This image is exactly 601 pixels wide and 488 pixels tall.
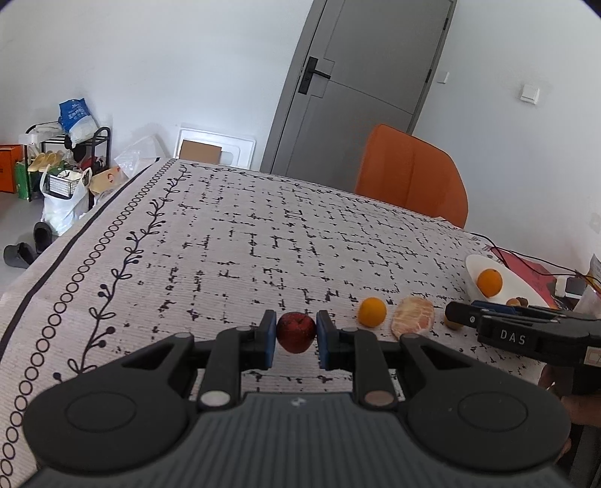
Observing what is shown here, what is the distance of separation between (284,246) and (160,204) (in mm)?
151

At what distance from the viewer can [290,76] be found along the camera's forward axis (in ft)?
4.471

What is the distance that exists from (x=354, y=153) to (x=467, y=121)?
74.6 cm

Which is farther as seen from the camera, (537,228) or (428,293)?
(537,228)

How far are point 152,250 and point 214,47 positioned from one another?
1.541 meters

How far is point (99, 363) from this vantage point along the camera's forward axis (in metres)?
0.123

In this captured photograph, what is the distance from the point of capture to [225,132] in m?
1.502

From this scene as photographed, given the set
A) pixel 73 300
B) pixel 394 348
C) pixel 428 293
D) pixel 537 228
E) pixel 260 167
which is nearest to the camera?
pixel 394 348

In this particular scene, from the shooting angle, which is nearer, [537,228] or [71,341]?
[71,341]

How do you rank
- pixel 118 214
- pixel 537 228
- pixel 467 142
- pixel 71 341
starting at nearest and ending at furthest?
pixel 71 341
pixel 118 214
pixel 537 228
pixel 467 142

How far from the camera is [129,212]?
256mm

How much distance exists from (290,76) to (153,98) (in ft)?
2.660

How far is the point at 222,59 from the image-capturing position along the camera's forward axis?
4.117ft

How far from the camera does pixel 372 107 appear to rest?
1.526 meters

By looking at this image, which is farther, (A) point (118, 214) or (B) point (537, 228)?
(B) point (537, 228)

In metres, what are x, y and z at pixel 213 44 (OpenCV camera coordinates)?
(-0.470, -1.150, 1.193)

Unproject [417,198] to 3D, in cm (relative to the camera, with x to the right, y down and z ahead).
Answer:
(38.8, -17.0, 84.5)

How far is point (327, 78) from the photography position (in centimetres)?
139.6

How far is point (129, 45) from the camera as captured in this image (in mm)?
1068

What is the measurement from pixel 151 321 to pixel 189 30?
1673 mm

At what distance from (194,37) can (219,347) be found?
1.712 metres

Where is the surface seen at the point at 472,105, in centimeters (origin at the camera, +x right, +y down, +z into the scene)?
(92.0, -76.8, 111.5)

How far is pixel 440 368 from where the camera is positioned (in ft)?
0.256
